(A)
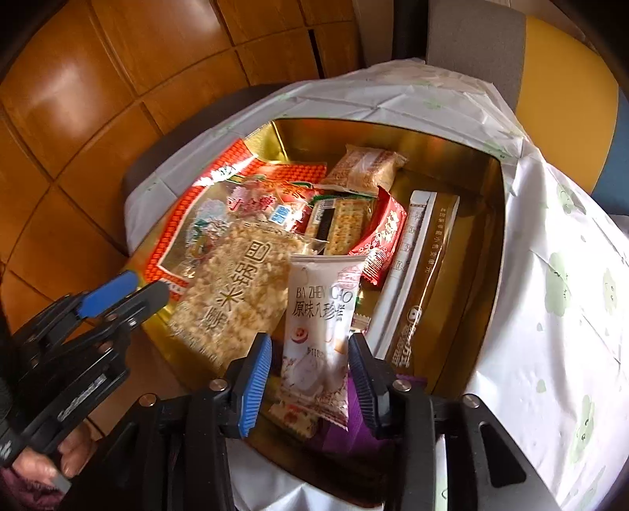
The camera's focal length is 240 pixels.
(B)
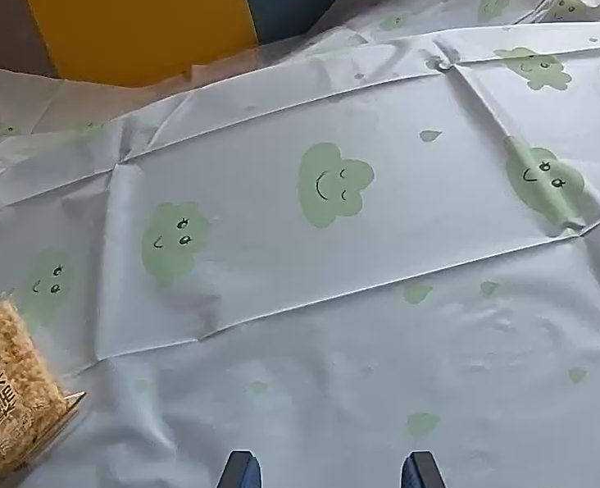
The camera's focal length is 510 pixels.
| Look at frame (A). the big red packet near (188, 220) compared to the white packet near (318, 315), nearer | the white packet |
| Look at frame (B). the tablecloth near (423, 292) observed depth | 227 mm |
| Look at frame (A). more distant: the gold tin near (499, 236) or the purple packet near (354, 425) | the gold tin |
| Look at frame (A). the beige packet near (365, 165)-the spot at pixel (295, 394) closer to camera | the spot at pixel (295, 394) |
